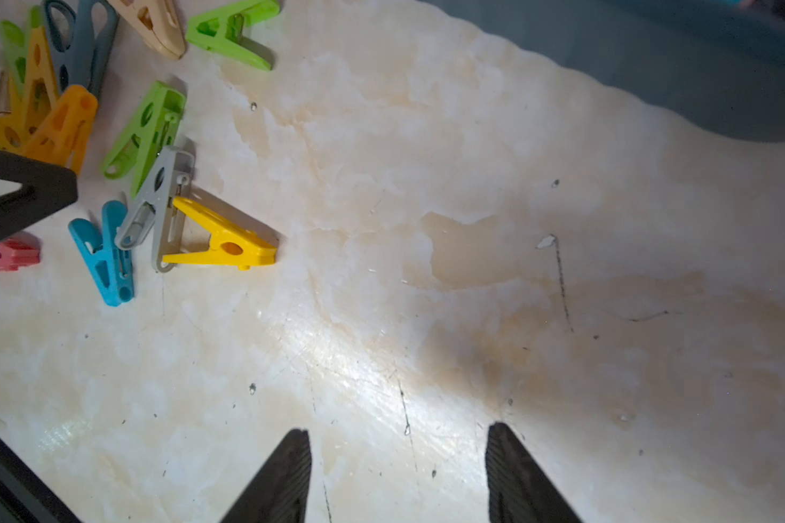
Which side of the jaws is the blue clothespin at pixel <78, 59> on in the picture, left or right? Left
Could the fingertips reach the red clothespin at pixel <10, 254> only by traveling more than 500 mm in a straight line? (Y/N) N
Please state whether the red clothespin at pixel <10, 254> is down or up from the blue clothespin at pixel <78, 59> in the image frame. Down
